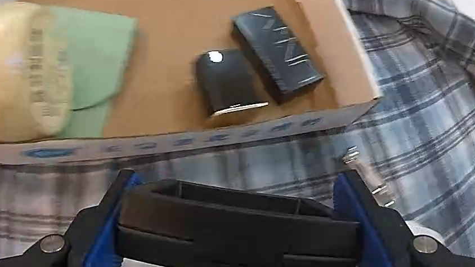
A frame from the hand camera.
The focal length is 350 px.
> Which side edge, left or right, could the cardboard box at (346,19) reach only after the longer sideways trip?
Left
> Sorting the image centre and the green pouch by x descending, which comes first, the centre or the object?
The centre
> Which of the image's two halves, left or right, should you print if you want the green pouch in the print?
Left
